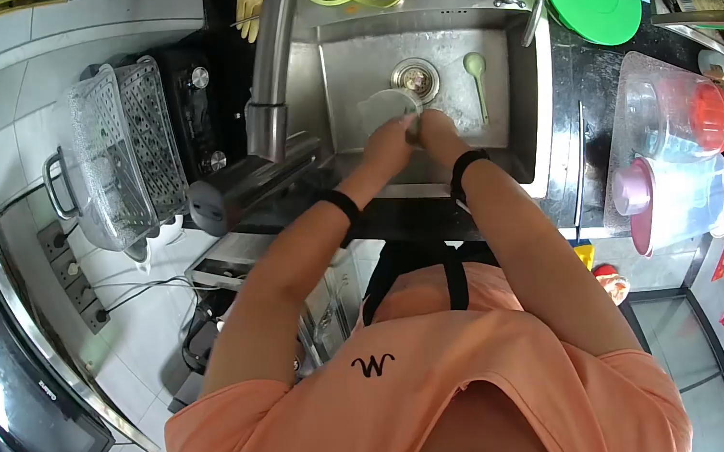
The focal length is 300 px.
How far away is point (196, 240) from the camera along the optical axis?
0.975m

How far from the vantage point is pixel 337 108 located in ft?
2.170

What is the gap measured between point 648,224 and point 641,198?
48 millimetres

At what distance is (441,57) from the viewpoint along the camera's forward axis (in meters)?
0.538

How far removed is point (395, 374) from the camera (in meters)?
0.219

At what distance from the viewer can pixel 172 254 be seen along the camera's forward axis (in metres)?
0.867

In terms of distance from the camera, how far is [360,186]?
421 millimetres

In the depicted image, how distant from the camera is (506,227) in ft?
1.069

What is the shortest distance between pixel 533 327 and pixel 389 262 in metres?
0.473

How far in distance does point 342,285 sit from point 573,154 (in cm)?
117.0

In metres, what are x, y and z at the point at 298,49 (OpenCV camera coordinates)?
(-0.135, -0.357, 0.513)

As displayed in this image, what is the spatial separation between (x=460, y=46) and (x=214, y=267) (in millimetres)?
1078

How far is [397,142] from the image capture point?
45.4 centimetres

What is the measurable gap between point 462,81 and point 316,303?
96.9 cm

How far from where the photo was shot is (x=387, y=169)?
43.9cm

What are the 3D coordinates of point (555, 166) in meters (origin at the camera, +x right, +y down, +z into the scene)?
(0.331, -0.097, 0.418)

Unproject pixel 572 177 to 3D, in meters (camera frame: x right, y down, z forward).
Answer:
(0.367, -0.080, 0.414)
